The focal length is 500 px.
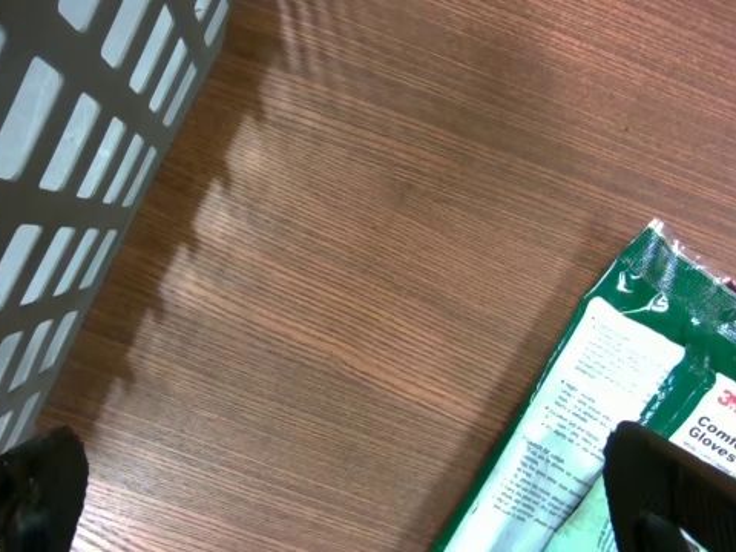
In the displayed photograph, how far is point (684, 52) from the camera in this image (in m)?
0.263

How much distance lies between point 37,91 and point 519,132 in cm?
21.3

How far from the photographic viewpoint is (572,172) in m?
0.260

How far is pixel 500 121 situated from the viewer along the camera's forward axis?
0.841 ft

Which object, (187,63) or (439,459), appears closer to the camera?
(187,63)

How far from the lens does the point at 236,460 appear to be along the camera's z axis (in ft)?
0.818

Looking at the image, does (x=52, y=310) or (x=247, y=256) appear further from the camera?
(x=247, y=256)

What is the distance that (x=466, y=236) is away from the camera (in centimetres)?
25.6

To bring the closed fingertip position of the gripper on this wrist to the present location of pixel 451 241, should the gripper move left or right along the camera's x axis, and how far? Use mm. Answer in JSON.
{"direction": "right", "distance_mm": 47}

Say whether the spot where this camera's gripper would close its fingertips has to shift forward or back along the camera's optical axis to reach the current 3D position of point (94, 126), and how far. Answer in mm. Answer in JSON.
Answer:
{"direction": "forward", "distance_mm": 58}

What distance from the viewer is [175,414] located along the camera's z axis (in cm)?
24.7

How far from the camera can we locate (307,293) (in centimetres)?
25.1

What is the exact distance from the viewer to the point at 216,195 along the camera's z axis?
246mm

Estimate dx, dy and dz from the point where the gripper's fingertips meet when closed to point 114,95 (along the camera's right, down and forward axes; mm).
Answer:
(-77, -92, 61)

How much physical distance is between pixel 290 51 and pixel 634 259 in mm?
202

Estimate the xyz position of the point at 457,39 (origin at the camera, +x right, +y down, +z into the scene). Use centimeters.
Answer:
(4.5, -12.0, 25.4)

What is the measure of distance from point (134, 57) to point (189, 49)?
53 mm

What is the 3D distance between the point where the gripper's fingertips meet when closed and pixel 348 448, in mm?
167

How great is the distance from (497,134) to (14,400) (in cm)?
25.2

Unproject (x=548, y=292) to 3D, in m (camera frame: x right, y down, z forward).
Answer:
(0.092, 0.008, 0.260)

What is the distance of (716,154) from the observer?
10.43 inches

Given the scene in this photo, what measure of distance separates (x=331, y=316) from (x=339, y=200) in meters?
0.059

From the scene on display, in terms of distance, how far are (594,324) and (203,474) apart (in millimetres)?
209

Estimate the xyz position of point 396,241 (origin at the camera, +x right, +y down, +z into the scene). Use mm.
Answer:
(14, -17, 253)

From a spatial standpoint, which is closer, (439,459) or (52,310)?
(52,310)
